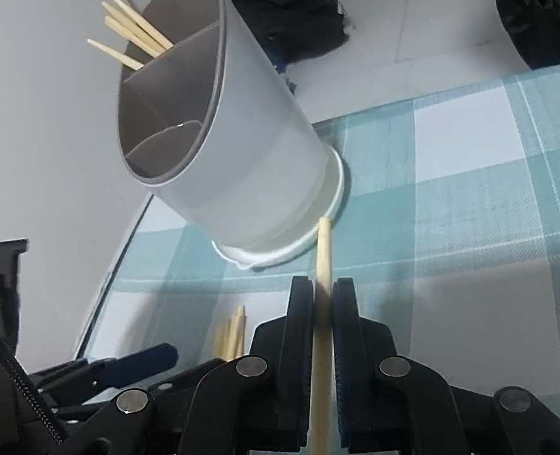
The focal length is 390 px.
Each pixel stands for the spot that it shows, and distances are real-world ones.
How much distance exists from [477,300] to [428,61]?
1.00 m

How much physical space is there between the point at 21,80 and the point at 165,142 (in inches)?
38.80

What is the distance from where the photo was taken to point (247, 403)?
75 millimetres

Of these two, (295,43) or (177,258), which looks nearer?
(177,258)

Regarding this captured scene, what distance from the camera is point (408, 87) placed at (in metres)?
0.96

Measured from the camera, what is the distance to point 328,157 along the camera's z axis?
26.1cm

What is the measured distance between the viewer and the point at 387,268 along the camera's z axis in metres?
0.22

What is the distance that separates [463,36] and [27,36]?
1.29 meters

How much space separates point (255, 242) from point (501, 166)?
0.16 metres

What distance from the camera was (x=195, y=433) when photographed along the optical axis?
6.3cm

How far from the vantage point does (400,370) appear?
0.08m

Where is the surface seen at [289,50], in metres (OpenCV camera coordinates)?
(0.024, -0.631, 1.286)

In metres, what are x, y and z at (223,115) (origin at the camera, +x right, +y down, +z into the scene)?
(-0.029, -0.055, 0.187)

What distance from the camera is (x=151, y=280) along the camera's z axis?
0.34 metres

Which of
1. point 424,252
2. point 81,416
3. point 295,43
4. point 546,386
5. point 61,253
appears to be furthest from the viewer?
point 295,43

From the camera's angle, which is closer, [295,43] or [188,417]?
[188,417]

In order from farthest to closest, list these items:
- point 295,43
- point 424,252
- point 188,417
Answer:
point 295,43 > point 424,252 > point 188,417

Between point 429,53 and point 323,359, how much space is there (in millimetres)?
1115

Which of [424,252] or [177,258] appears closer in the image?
[424,252]

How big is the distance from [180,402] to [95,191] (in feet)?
3.75

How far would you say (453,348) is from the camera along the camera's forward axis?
0.17m

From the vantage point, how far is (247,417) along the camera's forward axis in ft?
0.24

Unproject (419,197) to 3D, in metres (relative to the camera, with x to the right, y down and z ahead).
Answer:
(0.088, -0.018, 0.233)
